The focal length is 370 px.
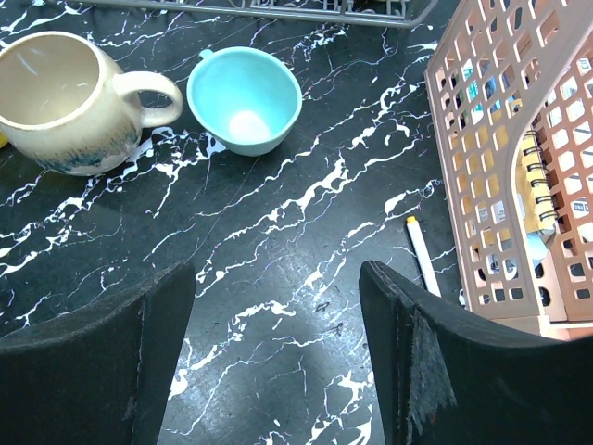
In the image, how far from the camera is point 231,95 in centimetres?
32.9

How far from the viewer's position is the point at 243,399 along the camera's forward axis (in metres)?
0.282

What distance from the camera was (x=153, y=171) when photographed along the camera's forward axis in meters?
0.335

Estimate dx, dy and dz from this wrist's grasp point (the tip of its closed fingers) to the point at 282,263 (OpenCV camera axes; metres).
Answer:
(-0.005, 0.016, 0.164)

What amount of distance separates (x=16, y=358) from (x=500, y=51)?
0.997ft

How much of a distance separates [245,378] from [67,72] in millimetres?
287

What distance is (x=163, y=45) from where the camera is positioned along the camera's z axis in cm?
37.5

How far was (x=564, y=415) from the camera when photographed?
0.156 ft

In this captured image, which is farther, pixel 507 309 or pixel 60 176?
pixel 60 176

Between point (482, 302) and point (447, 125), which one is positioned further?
point (447, 125)

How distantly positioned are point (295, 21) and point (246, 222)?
23.0 cm

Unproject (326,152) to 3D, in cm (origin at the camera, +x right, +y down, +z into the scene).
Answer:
(2.8, -6.9, 34.5)

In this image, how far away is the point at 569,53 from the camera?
7.46 inches

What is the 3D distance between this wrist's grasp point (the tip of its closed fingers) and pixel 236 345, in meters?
0.170

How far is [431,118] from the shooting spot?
358 mm

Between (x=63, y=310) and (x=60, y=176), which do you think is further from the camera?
(x=60, y=176)

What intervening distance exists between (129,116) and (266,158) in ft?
0.394

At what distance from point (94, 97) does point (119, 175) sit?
0.301 ft

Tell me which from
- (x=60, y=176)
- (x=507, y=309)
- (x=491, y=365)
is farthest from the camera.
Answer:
(x=60, y=176)

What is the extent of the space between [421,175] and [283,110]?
0.140 metres

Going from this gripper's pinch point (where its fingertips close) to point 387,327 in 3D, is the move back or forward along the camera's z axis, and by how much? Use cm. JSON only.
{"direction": "back", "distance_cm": 3.5}

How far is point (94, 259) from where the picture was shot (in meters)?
0.310

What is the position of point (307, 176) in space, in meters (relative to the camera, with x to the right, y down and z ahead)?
(0.009, -0.045, 0.337)

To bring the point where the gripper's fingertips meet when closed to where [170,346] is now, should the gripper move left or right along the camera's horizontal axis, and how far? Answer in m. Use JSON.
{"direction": "left", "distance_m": 0.034}

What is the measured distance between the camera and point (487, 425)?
6.4cm

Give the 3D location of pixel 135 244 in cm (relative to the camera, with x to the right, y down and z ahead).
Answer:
(-14.0, 1.6, 31.5)

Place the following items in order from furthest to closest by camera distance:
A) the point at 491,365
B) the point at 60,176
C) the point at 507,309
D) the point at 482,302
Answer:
the point at 60,176 > the point at 482,302 > the point at 507,309 > the point at 491,365
